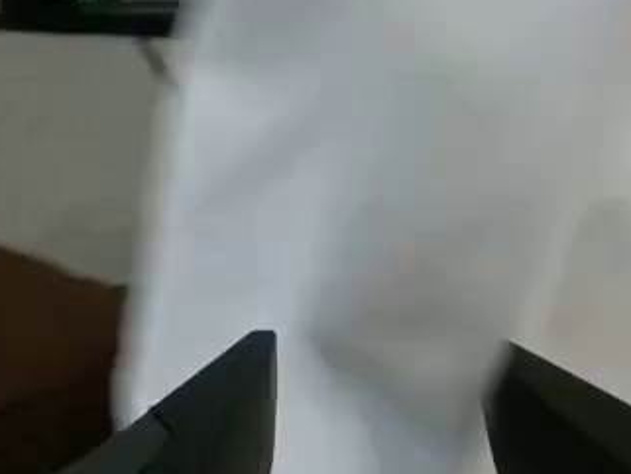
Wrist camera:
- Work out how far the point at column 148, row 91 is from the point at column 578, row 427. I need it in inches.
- Around 62.3 in.
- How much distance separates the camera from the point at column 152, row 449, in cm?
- I'd say 6.5 cm.
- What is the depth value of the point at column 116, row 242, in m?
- Roughly 1.298 m.
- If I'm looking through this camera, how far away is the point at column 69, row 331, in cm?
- The depth is 57.0 cm.
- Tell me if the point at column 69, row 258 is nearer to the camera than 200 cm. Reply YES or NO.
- YES
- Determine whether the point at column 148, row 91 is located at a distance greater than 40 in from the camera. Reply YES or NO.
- YES
